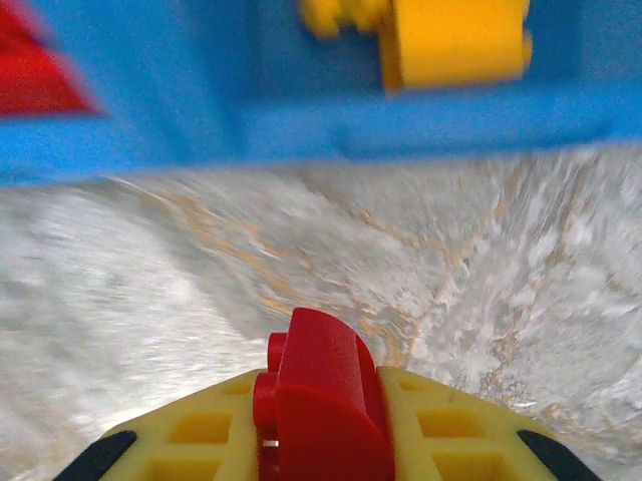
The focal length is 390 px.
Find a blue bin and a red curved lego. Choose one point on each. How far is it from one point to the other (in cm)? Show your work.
Blue bin: at (204, 82), depth: about 8.1 cm
Red curved lego: at (317, 395), depth: about 6.4 cm
Difference across the image: about 6.3 cm
Depth difference = 8.1 - 6.4 = 1.7 cm
Straight-line distance = sqrt(difference across the image^2 + depth difference^2) = sqrt(6.3^2 + 1.7^2) = 6.5 cm
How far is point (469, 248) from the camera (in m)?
0.164
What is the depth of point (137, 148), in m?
0.097
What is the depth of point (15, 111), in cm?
12.1
